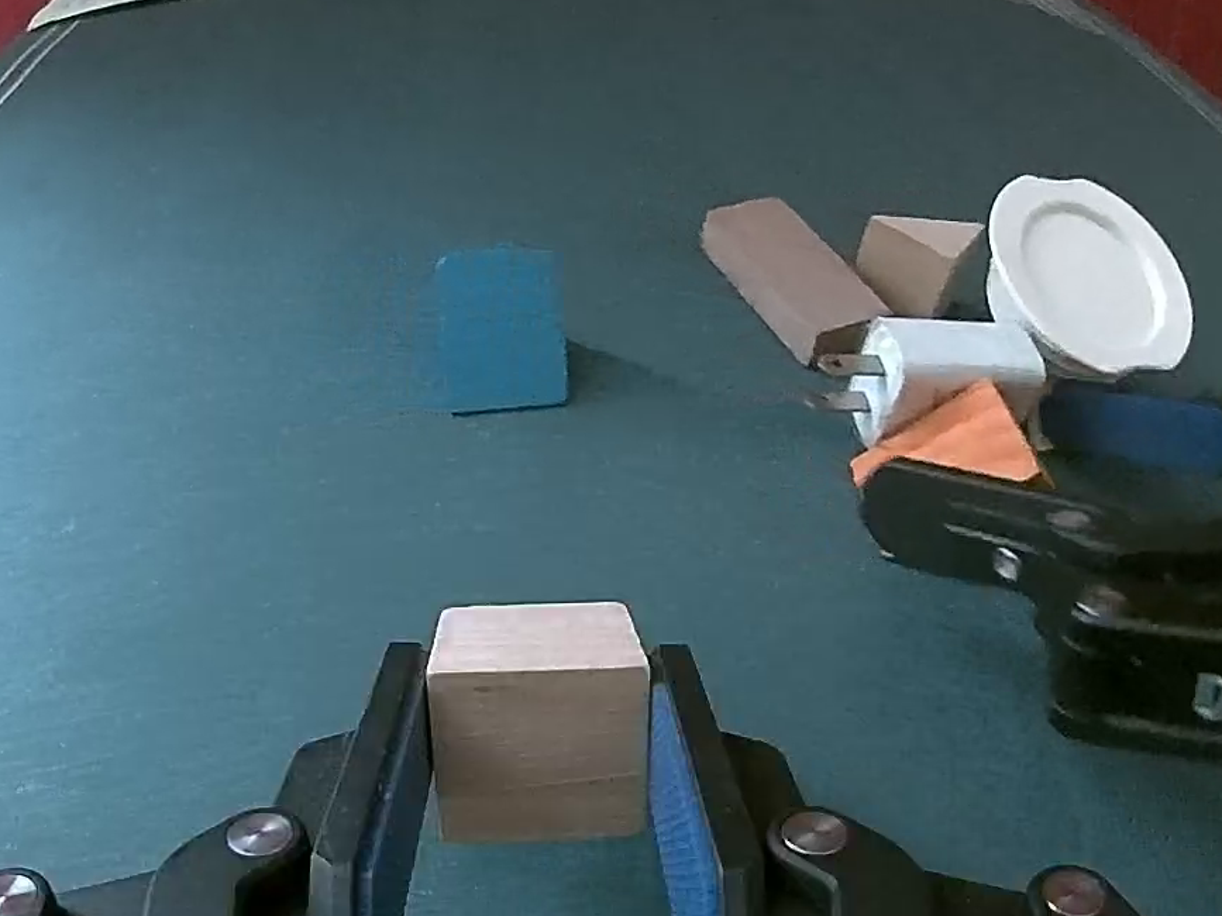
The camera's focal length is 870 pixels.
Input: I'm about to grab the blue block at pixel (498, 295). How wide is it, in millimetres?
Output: 29 mm.
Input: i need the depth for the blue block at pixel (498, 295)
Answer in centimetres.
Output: 20.3 cm.
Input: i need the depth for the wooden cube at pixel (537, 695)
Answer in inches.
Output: 4.3 in.
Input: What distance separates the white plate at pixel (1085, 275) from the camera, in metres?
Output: 0.190 m.
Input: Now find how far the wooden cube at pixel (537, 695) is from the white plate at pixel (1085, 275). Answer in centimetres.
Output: 17.9 cm.
